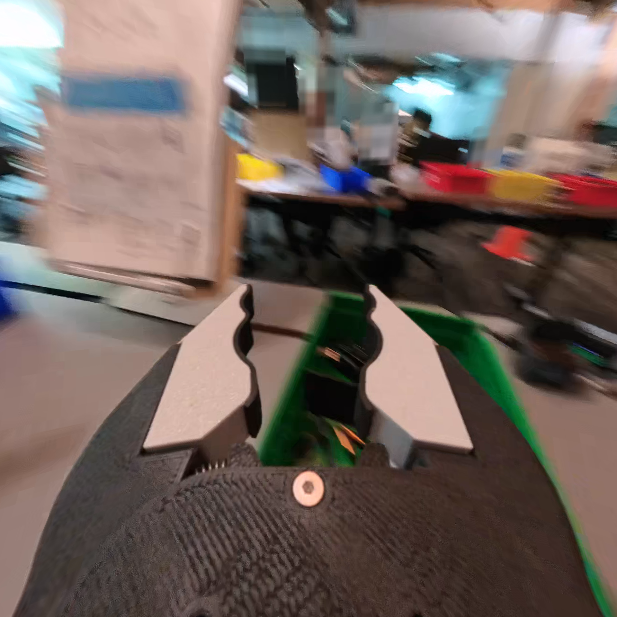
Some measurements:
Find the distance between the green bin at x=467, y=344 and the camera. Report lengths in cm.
36 centimetres
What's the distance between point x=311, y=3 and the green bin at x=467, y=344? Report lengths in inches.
258 inches
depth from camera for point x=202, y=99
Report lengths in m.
0.35 metres
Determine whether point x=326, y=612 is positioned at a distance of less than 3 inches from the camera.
yes
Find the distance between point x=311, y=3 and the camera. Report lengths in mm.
4356 millimetres
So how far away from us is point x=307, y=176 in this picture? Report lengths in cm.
201 centimetres
